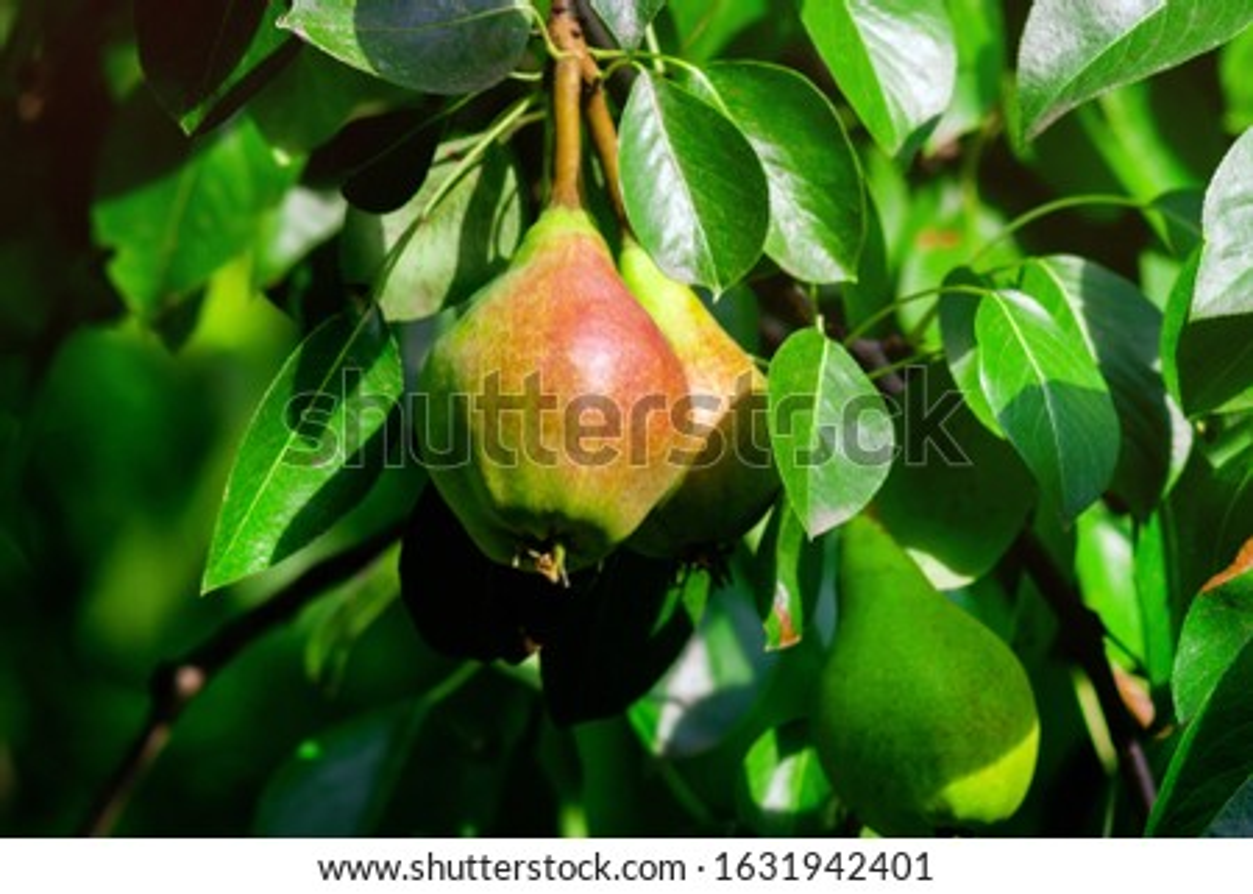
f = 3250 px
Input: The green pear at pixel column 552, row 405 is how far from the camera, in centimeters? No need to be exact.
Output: 73 cm
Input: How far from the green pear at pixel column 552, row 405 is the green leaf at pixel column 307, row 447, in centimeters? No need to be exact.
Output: 8 cm
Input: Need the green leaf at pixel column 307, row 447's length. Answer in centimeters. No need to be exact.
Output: 8 cm
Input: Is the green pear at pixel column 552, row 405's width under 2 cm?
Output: no
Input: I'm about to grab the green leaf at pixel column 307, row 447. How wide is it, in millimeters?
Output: 33 mm
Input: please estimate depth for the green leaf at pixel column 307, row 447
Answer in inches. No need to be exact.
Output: 31 in
